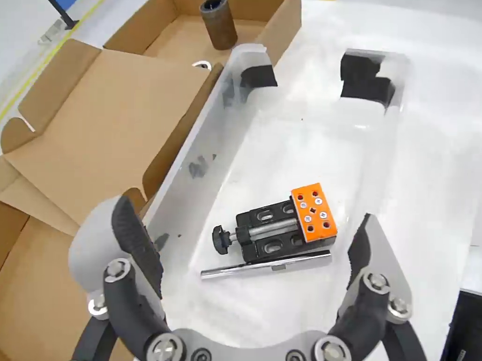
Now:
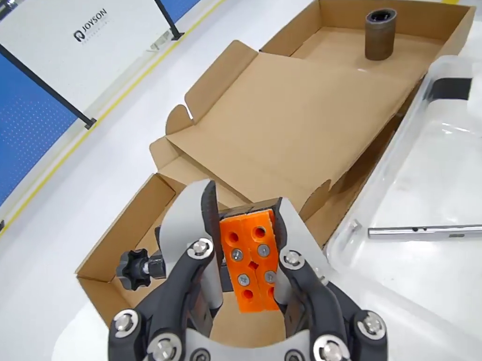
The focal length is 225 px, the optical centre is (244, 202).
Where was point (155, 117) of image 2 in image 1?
hidden
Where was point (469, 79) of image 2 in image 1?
[270, 65]
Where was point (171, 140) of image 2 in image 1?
[9, 159]
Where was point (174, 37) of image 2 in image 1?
[67, 26]
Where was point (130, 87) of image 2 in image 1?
[22, 87]
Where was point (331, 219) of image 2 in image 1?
hidden
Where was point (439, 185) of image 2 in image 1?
[264, 172]
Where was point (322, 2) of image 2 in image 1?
out of view
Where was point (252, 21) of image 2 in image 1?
hidden
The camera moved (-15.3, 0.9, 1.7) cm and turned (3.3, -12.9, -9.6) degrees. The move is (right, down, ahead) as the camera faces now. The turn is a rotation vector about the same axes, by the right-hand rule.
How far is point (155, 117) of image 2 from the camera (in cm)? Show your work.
Same point in image 1: hidden, so can't triangulate
Depth by eye ≈ 185.6 cm
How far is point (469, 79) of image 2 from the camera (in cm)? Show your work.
Same point in image 1: (270, 65)
Lens distortion: too large to triangulate
Depth by eye ≈ 25.2 cm
